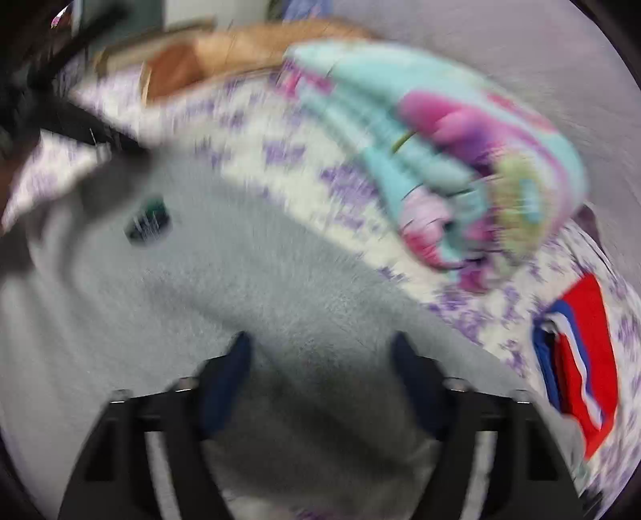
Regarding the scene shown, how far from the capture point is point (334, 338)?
15.4 cm

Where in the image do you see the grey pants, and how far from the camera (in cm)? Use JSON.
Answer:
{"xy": [248, 280], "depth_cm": 16.9}

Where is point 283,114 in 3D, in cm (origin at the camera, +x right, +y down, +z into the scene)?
(-5.1, -20.4, 27.0)

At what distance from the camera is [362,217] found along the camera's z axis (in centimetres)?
21.0

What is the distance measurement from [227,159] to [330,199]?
0.115 meters

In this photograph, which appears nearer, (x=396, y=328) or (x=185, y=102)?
(x=396, y=328)

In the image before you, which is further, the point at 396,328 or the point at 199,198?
the point at 199,198

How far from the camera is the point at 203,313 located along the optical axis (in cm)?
15.2

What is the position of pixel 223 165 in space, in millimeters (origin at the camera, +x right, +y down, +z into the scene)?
(-98, -107, 216)

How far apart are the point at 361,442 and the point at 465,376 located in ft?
0.327

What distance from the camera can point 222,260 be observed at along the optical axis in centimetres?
17.3

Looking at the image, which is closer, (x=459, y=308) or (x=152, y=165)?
(x=459, y=308)

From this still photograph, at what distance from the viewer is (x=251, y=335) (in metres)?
0.149

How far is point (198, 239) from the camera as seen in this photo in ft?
0.587

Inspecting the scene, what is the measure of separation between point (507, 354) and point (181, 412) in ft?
0.822

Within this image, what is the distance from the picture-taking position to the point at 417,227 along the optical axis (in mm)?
183

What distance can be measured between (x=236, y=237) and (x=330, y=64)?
24.8 cm

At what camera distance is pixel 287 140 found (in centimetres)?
24.3
